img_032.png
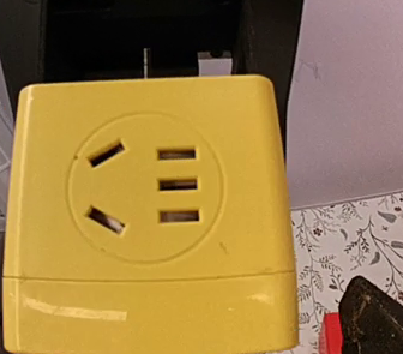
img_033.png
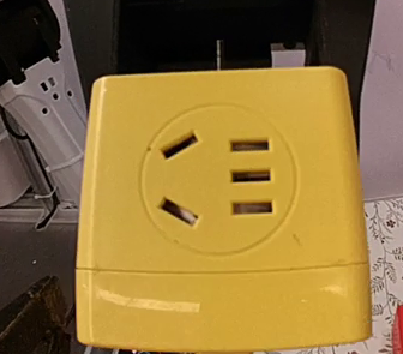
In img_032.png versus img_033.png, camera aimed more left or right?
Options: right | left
right
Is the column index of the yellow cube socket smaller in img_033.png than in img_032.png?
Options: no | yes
no
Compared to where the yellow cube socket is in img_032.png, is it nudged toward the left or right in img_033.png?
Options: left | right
right
